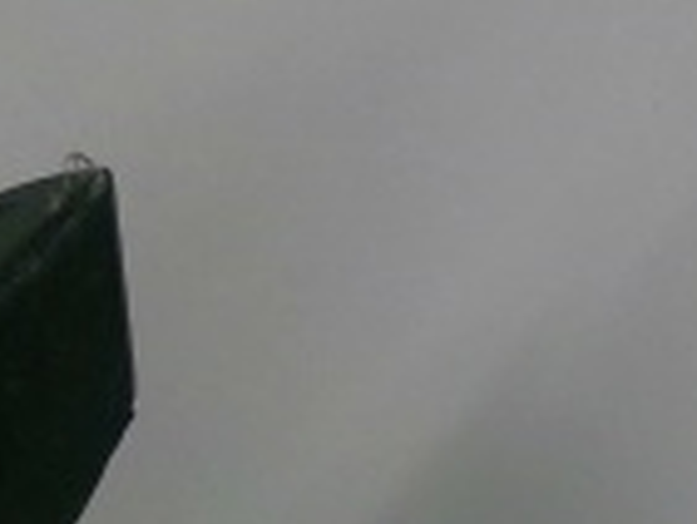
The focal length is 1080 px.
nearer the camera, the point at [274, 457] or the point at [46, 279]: the point at [46, 279]
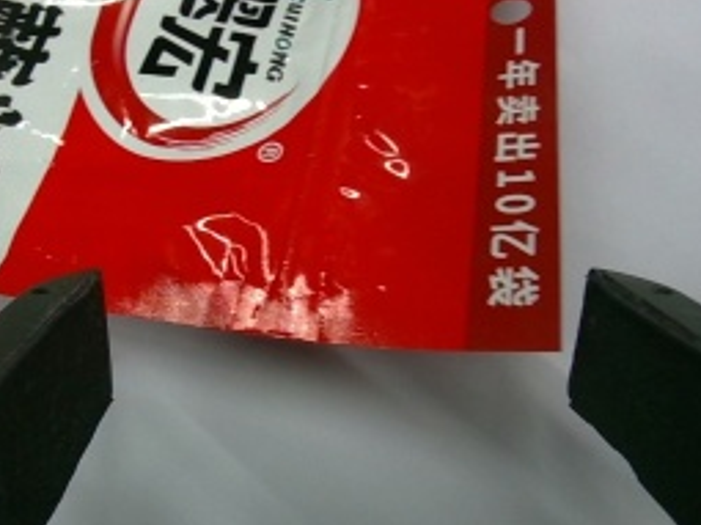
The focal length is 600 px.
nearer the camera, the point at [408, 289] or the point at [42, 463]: the point at [42, 463]
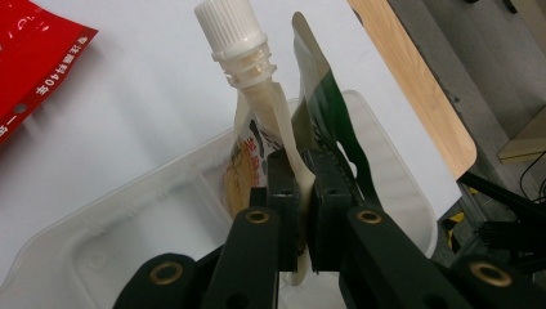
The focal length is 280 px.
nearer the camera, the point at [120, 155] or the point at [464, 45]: the point at [120, 155]
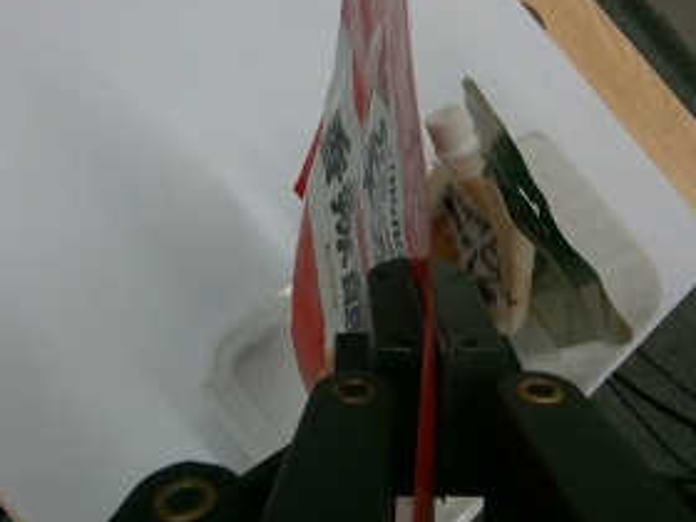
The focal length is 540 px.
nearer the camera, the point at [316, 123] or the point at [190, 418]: the point at [190, 418]
